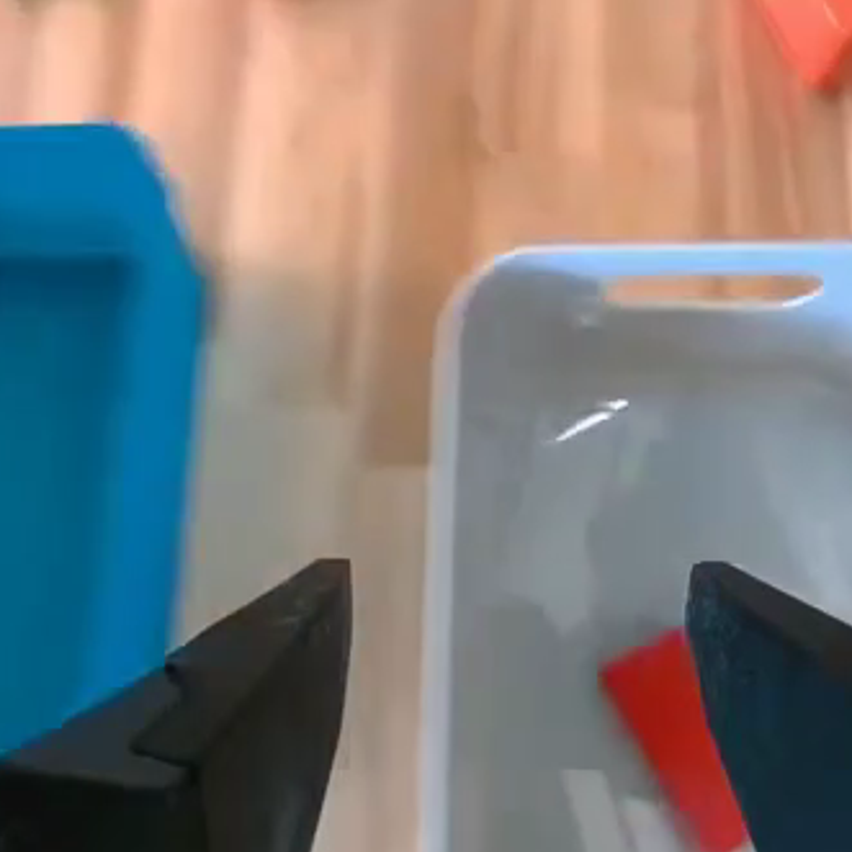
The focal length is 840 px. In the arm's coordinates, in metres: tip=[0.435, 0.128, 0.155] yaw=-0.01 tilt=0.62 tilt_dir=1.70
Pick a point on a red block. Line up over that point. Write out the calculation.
Red block: pixel (673, 734)
Where the gripper would land: (544, 649)
Error right in the picture ≈ 0.037 m
Error up in the picture ≈ -0.025 m
Picture right, in the arm's axes = (cos(yaw), sin(yaw)) = (cos(-0.01), sin(-0.01)) = (1.000, -0.010)
Picture up, in the arm's axes = (-sin(yaw), cos(yaw)) = (0.010, 1.000)
Move = error right * picture right + error up * picture up = 0.037 * (1.000, -0.010) + (-0.025) * (0.010, 1.000) = (0.037, -0.025) m
Target = tip + move = (0.435, 0.128) + (0.037, -0.025) = (0.472, 0.103) m
Length of the move = sqrt(0.037^2 + (-0.025)^2) = 0.045 m
Already lined up (within 0.02 m)? 0.045 >= 0.02, so no
